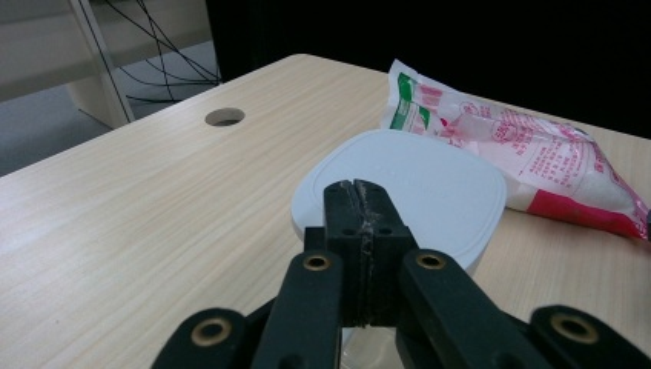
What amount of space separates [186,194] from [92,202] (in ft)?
0.27

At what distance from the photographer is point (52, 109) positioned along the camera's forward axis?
178.6 centimetres

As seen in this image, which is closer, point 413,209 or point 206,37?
point 413,209

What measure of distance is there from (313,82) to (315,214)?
424 mm

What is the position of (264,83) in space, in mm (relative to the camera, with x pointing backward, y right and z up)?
(-505, -92, 153)

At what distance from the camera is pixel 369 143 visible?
16.3 cm

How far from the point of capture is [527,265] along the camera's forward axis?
24.7cm

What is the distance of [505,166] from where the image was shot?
0.26 metres

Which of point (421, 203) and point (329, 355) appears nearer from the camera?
point (329, 355)

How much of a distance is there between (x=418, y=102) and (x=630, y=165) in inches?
9.69

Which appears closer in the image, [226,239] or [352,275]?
[352,275]

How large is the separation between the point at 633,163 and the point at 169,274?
453 mm

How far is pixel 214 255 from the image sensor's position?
0.822ft

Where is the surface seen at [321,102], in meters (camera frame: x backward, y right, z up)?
(-0.456, -0.006, 0.113)

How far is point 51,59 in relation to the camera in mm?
1201

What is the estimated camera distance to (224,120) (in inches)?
16.27

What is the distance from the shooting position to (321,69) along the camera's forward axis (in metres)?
0.55

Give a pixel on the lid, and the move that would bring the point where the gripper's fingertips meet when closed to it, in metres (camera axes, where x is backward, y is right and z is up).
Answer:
[412,179], offset (-0.024, 0.026, 0.010)
